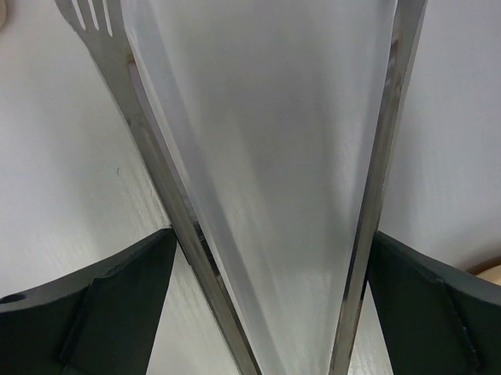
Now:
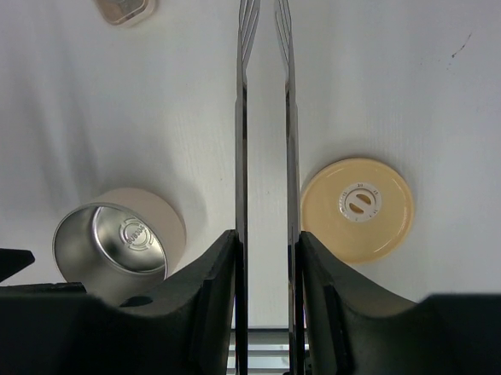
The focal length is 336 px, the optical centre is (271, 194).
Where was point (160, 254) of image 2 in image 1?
out of view
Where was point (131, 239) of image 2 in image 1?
out of view
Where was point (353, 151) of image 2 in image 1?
out of view
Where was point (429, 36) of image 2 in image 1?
out of view
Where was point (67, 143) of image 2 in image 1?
out of view
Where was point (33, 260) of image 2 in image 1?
out of view
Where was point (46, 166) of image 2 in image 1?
out of view
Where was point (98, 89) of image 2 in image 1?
out of view
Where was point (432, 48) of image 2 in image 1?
out of view
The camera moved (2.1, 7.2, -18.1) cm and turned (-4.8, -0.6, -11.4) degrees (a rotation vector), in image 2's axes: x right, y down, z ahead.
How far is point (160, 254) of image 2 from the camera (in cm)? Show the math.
Match in image 1: out of view, so can't triangulate
Depth: about 38.3 cm
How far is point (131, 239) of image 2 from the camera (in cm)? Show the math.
Match in image 1: out of view, so can't triangulate
Depth: about 38.2 cm
